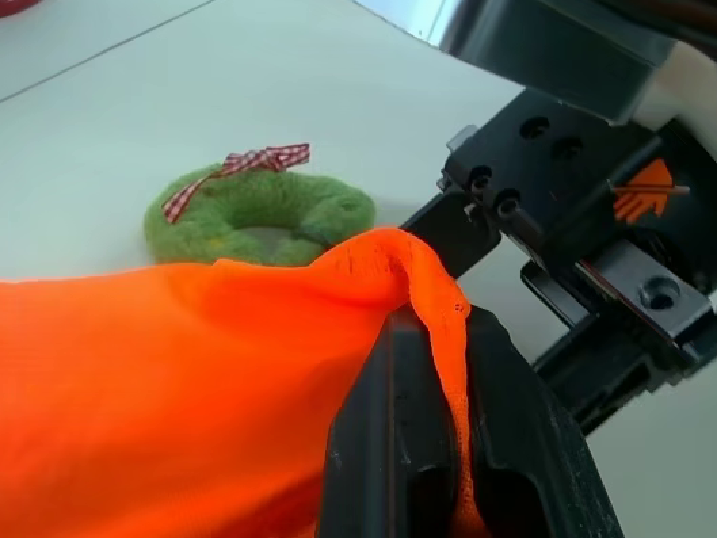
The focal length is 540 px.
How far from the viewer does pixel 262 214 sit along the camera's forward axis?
0.204 meters

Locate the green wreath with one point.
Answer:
[263,217]

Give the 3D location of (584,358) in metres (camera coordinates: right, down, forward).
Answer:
(0.045, 0.018, 0.105)

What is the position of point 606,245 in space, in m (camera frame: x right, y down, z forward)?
(0.049, -0.005, 0.103)

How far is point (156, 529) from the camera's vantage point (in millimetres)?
103

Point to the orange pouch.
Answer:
(153, 399)

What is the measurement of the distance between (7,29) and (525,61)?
14.91 inches

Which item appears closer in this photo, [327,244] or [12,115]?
[327,244]

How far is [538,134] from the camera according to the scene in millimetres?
111

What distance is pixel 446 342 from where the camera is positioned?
0.079 m

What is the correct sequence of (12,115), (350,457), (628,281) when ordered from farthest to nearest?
(12,115) > (628,281) > (350,457)

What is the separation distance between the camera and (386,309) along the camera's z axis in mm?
108

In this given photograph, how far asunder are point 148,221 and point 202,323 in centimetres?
8.6

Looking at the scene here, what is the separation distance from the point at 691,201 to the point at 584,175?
2.1 cm

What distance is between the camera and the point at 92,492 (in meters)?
0.116

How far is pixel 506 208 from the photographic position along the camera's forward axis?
0.357 ft

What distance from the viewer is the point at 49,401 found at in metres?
0.130

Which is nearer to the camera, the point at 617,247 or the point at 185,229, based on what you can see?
the point at 617,247

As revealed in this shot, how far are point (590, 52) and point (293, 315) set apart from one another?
0.074m
